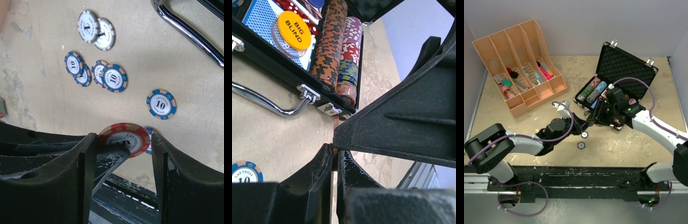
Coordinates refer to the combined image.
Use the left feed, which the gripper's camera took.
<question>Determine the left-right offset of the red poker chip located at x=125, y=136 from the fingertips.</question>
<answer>right 0.1 cm</answer>
